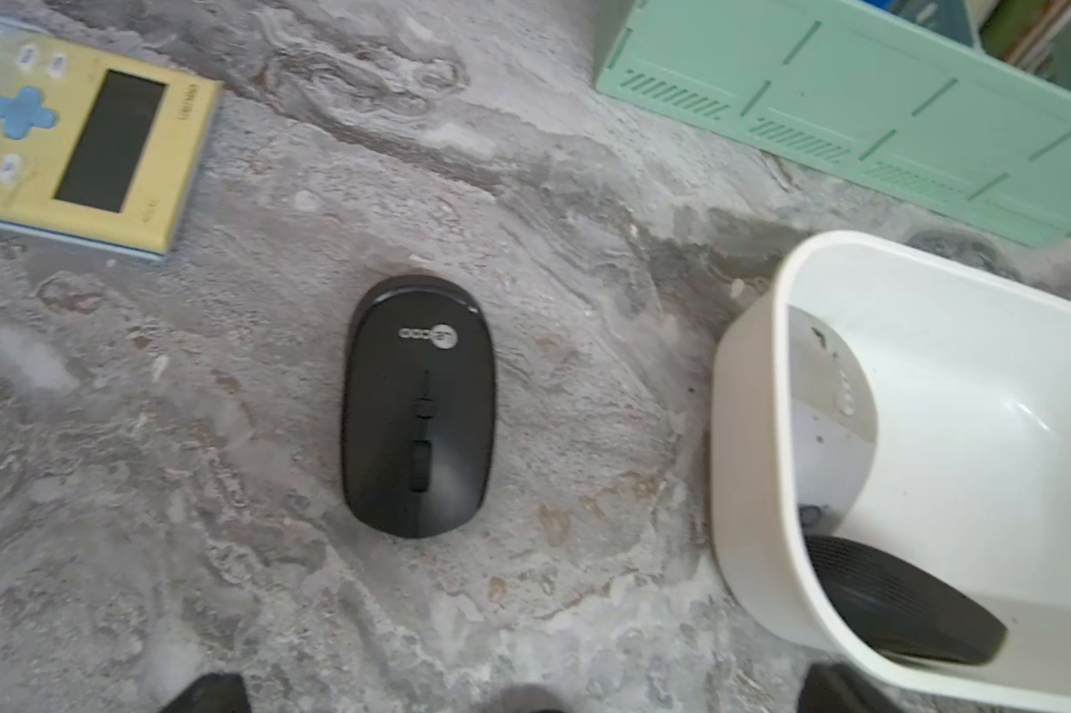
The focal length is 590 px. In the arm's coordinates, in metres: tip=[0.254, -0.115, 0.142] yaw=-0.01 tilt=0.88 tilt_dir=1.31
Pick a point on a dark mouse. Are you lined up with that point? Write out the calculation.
Dark mouse: pixel (419, 406)
Spot straight below the gripper: (420, 643)
Offset right in the image: about -0.009 m
Offset up in the image: about 0.073 m
Image right, in the arm's axes = (cos(yaw), sin(yaw)) = (cos(-0.01), sin(-0.01)) = (1.000, -0.010)
Image up, in the arm's axes = (-sin(yaw), cos(yaw)) = (0.010, 1.000)
Move = offset right * image right + offset up * image up = -0.009 * (1.000, -0.010) + 0.073 * (0.010, 1.000) = (-0.008, 0.073) m
Target = tip + move = (0.254, -0.115) + (-0.008, 0.073) = (0.246, -0.042) m
Length of the move = sqrt((-0.008)^2 + 0.073^2) = 0.073 m
Lined up (within 0.02 m)? 0.073 >= 0.02, so no
